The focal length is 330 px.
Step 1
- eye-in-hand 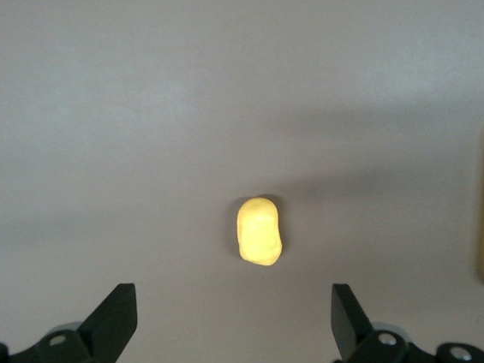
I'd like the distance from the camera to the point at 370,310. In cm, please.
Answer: About 48.7 cm.
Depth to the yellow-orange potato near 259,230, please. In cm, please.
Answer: Its depth is about 41.5 cm.
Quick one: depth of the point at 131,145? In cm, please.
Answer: About 44.6 cm.
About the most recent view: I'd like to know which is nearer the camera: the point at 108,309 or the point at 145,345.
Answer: The nearer one is the point at 108,309.
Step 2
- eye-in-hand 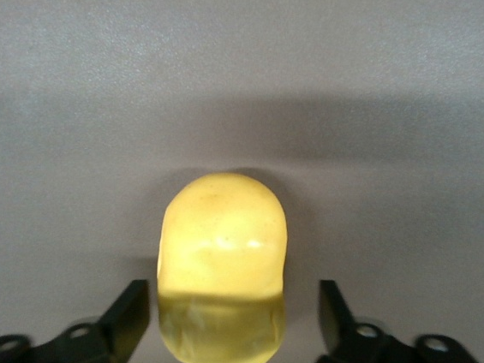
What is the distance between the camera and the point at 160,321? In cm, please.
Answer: Maybe 13.9 cm.
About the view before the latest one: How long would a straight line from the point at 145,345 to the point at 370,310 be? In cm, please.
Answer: 34.3 cm
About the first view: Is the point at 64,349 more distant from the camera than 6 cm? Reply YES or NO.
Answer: YES.
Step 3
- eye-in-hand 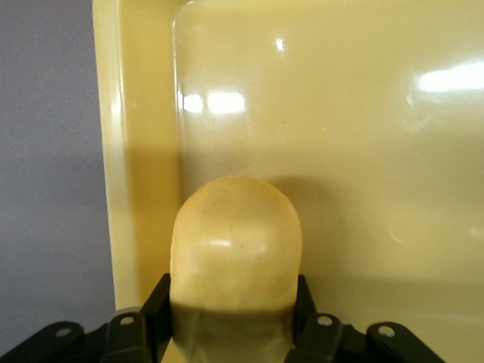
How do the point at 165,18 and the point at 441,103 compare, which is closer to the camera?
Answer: the point at 441,103
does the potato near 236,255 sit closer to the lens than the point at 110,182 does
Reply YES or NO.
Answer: YES.
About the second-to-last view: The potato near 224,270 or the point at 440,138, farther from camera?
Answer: The point at 440,138 is the farther one.
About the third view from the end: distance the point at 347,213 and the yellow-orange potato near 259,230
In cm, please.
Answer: Best guess: 13.3 cm.
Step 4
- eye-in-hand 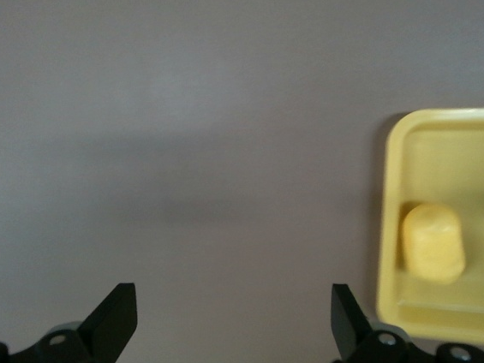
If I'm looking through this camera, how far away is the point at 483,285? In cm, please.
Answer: The point at 483,285 sits about 37.4 cm away.
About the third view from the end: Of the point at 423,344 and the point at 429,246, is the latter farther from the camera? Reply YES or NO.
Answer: YES.
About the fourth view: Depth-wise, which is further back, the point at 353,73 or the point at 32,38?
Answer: The point at 32,38 is more distant.
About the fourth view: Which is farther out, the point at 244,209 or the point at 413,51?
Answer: I think the point at 244,209.
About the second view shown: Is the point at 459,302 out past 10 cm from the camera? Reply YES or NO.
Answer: YES.
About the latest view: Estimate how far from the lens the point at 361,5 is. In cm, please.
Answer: The depth is 34.7 cm.
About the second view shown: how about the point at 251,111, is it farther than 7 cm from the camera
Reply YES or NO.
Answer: YES.
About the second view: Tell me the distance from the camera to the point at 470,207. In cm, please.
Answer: 16.0 cm.
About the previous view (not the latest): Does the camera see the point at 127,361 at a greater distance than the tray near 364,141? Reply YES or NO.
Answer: NO.
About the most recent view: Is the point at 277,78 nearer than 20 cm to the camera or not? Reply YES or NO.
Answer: NO.
